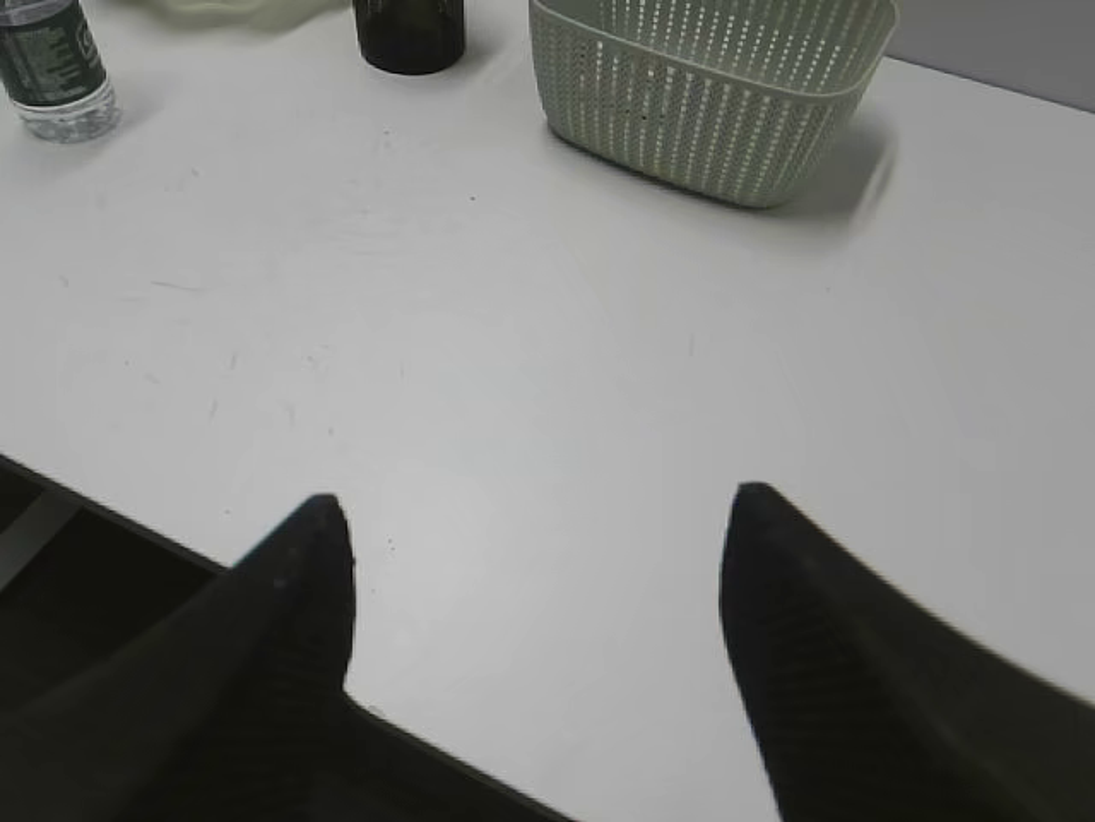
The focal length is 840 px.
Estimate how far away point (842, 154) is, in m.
0.56
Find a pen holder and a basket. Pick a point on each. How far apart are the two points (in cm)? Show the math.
Pen holder: at (408, 31), depth ≈ 57.8 cm
Basket: at (710, 88), depth ≈ 45.7 cm
Offset in the image plane ≈ 20.1 cm
Depth offset = 57.8 − 45.7 = 12.1 cm
Straight-line distance = √(offset in the image plane² + depth offset²) = √(20.1² + 12.1²) = 23.5 cm
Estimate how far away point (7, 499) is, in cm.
121.2
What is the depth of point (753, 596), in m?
0.11
